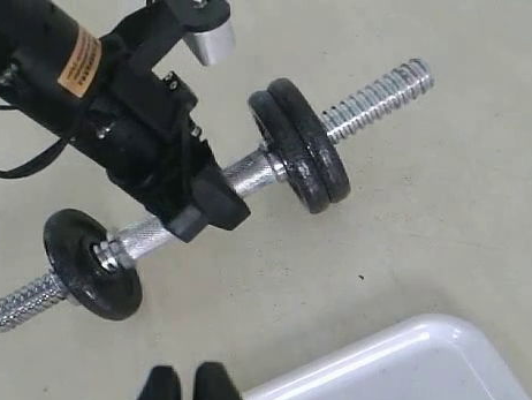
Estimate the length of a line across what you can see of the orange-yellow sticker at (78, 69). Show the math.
Real size ≈ 3.2 cm
Endpoints: (70, 93), (92, 36)
Size in pixels = √((92 − 70)² + (93 − 36)²) = 61 px
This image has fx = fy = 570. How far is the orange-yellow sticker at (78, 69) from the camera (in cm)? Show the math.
Distance = focal length × real size ÷ size in pixels = 570 × 3.2 ÷ 61 = 29.9 cm
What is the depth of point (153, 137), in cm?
31.2
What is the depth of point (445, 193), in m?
0.412
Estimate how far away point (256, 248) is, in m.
0.439
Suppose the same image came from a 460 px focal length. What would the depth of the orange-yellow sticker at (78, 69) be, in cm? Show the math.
Distance = focal length × real size ÷ size in pixels = 460 × 3.2 ÷ 61 = 24.1 cm
